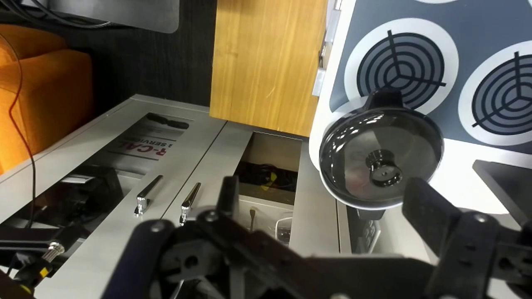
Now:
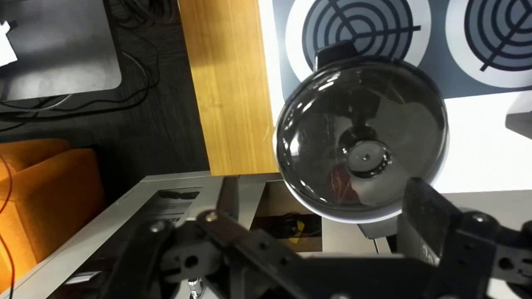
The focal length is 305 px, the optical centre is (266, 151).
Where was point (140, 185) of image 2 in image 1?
[129, 101]
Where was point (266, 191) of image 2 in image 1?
[251, 140]
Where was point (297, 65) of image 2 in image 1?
[349, 83]
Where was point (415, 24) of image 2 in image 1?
[442, 81]
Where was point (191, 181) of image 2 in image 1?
[181, 111]
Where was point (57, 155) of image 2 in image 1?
[53, 52]
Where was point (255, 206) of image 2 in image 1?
[241, 153]
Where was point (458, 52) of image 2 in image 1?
[462, 110]
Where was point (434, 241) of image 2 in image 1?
on the gripper
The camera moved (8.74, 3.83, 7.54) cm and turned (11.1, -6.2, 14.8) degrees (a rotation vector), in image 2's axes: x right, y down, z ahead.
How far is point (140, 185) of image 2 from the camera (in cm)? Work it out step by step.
Same point in image 1: (129, 101)
Lens distortion: small
With the camera's turn undone = (129, 101) rotated by (-11.1, 6.2, -14.8) degrees = (167, 192)
Shift in x = 167 - 140 = 27 px
Pixels from centre = 167 - 266 = -99 px
Depth = (focal length * move right - pixels from centre * move ahead) / shift = (305 * 8.74 - (-99) * 7.54) / 27 = (2665.7 - (-746.46)) / 27 = 3412.16 / 27 = 126.4 cm
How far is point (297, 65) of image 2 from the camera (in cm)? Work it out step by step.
Same point in image 1: (349, 83)
Lens distortion: small
With the camera's turn undone = (349, 83) rotated by (-11.1, 6.2, -14.8) degrees = (369, 118)
Shift in x = 369 - 297 = 72 px
Pixels from centre = 369 - 266 = 103 px
Depth = (focal length * move right - pixels from centre * move ahead) / shift = (305 * 8.74 - 103 * 7.54) / 72 = (2665.7 - 776.62) / 72 = 1889.08 / 72 = 26.2 cm
